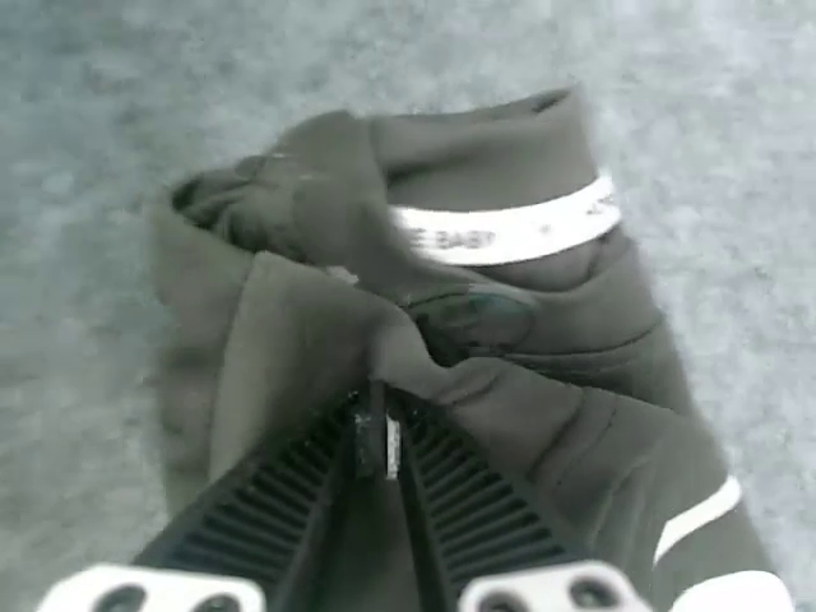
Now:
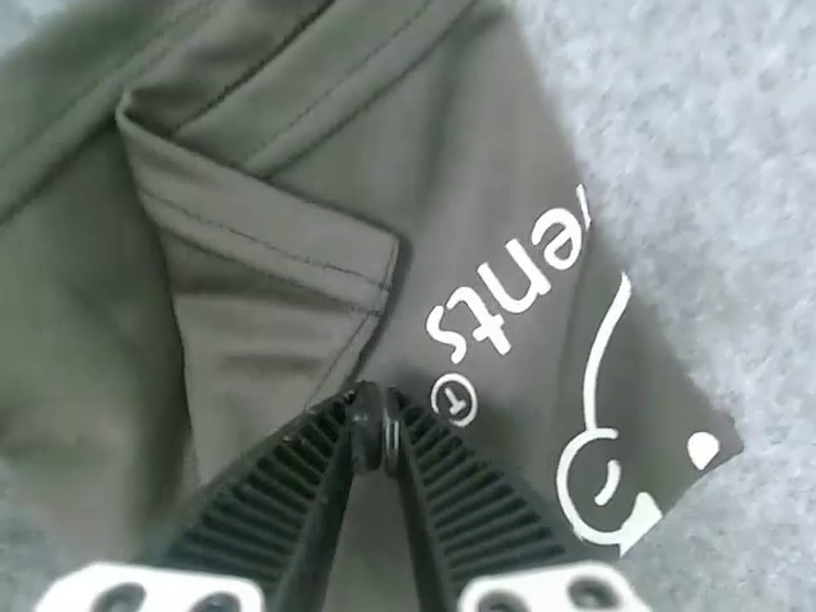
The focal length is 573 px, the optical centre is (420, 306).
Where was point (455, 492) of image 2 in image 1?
on the gripper
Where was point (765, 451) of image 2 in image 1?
out of view
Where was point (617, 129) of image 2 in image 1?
[717, 298]
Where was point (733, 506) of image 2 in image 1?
out of view
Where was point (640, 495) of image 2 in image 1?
out of view
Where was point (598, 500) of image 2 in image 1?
out of view
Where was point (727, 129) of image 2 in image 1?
out of view
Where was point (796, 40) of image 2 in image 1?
out of view
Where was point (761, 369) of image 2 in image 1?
out of view
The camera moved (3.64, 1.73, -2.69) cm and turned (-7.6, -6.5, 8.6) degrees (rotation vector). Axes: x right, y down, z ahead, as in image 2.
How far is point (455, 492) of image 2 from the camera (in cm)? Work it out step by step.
Match in image 1: it moves with the camera, so can't triangulate
Estimated depth ≈ 9.5 cm
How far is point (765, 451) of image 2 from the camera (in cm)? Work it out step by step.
Match in image 1: out of view, so can't triangulate
Estimated depth ≈ 18.1 cm
